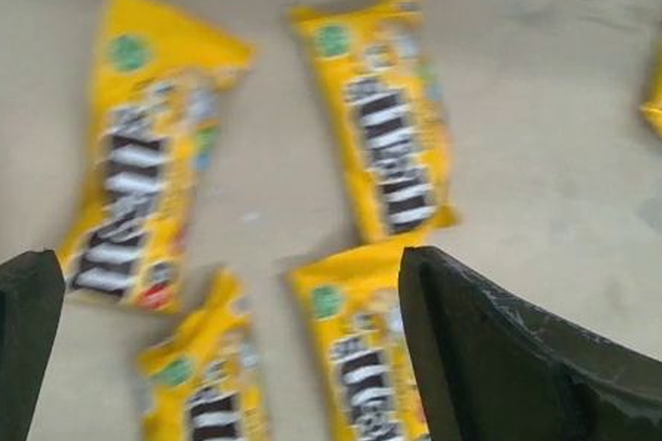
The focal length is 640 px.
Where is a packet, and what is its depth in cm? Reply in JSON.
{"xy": [171, 62], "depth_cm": 26.1}
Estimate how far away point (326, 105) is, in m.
0.308
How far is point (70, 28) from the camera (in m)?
0.265
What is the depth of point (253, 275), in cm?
29.9
